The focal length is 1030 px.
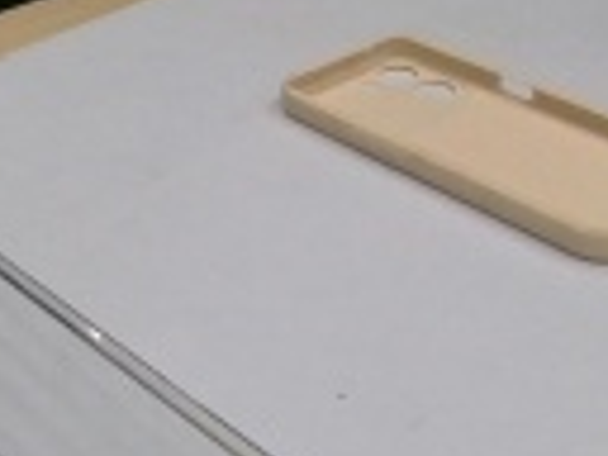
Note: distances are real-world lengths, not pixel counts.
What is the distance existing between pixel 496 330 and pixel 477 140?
0.402 ft

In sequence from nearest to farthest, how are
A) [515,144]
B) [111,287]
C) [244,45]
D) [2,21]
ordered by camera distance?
[111,287] → [515,144] → [244,45] → [2,21]

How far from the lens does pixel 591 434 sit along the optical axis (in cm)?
28.6

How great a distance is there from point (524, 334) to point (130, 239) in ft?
0.45

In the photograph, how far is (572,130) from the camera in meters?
0.43

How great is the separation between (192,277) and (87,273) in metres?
0.04

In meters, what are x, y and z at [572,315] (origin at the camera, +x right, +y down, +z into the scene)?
(0.083, 0.027, 0.330)

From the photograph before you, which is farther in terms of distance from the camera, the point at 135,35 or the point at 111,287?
the point at 135,35

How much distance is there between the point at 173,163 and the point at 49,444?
157mm

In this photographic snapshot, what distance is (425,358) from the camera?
1.021ft

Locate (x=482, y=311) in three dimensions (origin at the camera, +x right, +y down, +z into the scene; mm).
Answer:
(55, 26, 331)

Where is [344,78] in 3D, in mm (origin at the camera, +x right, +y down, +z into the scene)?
(17, -68, 470)

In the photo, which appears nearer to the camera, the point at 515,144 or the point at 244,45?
the point at 515,144

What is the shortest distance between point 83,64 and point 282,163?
135 millimetres

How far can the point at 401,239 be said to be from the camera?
1.197ft

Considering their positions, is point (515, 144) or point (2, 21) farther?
point (2, 21)

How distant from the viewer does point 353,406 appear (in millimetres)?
293

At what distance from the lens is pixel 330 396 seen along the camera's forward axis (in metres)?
0.29

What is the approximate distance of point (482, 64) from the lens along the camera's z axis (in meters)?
0.49

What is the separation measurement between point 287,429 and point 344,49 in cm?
26.0

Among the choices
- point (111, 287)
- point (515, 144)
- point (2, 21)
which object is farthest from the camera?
point (2, 21)

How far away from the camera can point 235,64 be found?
1.598 ft

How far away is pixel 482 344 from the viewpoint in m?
0.32
